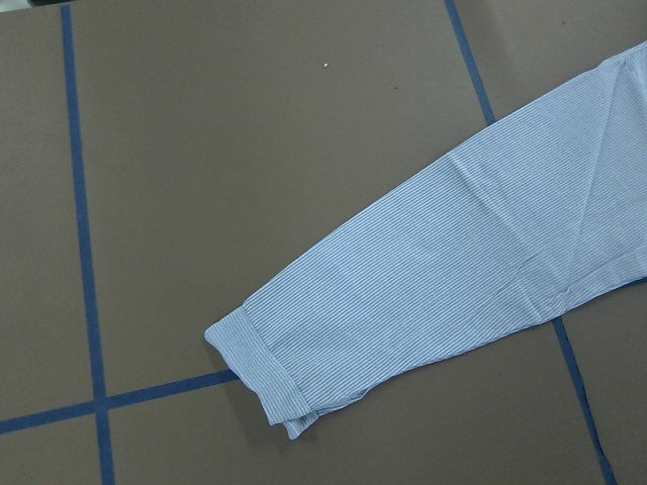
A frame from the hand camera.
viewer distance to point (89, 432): 37.9 centimeters.
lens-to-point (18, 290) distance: 40.3 centimeters.
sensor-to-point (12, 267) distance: 40.7 centimeters.
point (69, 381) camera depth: 38.7 centimeters.
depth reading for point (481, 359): 41.4 centimeters.
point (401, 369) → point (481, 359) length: 7.4 centimeters.
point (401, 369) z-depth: 40.2 centimeters.
